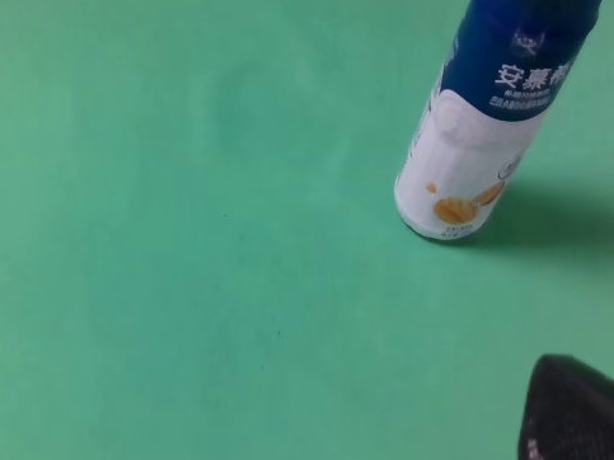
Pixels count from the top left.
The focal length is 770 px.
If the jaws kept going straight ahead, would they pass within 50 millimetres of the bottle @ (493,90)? Nope.
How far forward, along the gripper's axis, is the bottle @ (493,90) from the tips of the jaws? Estimated 7.1 inches.
